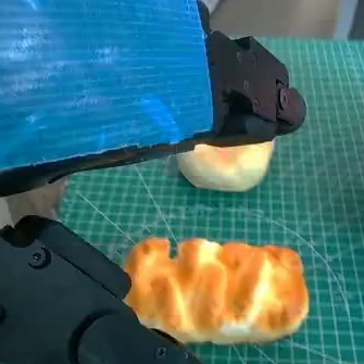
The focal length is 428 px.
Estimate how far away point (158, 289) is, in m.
0.237
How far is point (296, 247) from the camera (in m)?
0.307
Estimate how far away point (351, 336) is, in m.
0.266
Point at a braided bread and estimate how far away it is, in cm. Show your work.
Location: (220, 290)
Opposite edges: (215, 342), (218, 242)
Apparent size = sqrt((218 - 215)**2 + (342 - 242)**2) = 100 px
True size ~ 5.8 cm
Depth = focal length * true size / apparent size = 428 * 5.8 / 100 = 24.8 cm
